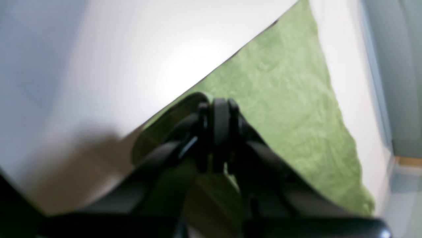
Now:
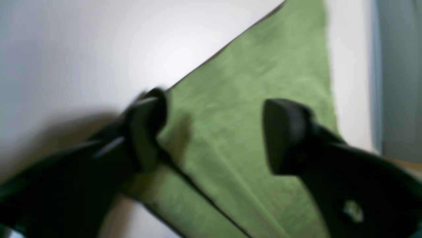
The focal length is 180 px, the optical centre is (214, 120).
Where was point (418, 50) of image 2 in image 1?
[409, 51]
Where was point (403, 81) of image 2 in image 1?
[400, 81]
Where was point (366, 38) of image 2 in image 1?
[359, 44]
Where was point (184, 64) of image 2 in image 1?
[212, 58]
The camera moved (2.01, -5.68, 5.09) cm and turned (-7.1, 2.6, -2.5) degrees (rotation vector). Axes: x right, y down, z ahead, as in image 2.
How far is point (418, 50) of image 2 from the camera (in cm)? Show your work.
Match in image 1: (409, 51)
Lens distortion: too large to triangulate
Estimated depth ~ 46.1 cm
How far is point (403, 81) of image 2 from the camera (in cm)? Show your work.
Match in image 1: (400, 81)
Lens distortion: too large to triangulate
Estimated depth ~ 51.9 cm
